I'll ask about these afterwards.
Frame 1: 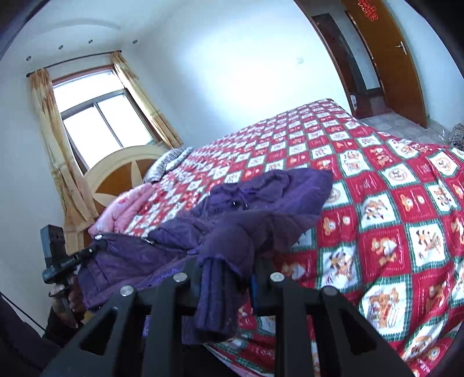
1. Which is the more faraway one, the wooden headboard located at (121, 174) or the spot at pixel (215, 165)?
The wooden headboard located at (121, 174).
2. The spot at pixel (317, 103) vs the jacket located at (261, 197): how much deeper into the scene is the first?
65.0 centimetres.
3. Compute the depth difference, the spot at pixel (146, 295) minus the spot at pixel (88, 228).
-112.7 centimetres.
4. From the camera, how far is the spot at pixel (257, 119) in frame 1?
231.6 centimetres.
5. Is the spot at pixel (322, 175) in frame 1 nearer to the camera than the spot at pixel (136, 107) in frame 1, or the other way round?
The spot at pixel (322, 175) in frame 1.
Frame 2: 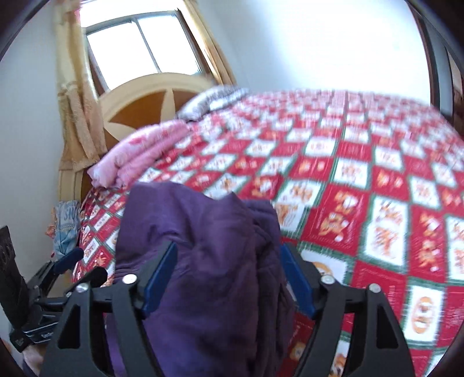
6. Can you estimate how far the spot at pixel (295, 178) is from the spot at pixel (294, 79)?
199.5 centimetres.
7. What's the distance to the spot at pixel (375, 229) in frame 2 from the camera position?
18.3 centimetres.
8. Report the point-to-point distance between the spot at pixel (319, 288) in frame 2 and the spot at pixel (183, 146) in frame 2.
75.4 centimetres.
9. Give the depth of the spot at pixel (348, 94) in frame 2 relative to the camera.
77.5 centimetres.
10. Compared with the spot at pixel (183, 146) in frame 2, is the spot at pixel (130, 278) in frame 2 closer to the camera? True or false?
True.
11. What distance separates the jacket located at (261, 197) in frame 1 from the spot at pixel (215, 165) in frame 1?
64.8 centimetres.
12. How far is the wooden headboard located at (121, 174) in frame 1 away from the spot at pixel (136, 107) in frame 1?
110.2 centimetres.
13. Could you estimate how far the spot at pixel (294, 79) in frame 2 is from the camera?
163.6 centimetres.
